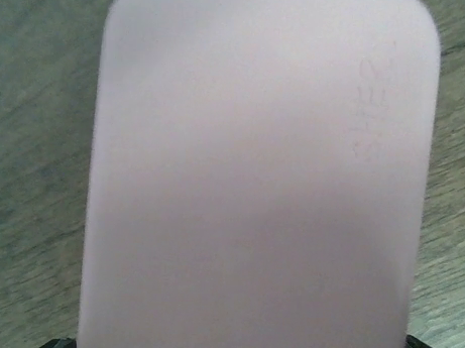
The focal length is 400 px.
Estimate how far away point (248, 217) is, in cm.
7.8
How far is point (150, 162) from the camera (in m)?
0.078
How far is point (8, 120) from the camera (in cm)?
11.6
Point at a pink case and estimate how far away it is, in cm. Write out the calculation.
Position in the image: (264, 112)
Opposite edges: (88, 205), (419, 231)
Apparent span = sqrt((419 - 88)^2 + (231 - 205)^2) = 332 px
True span ≈ 6.6 cm
Depth = focal length * true span / apparent span = 400 * 6.6 / 332 = 8.0 cm
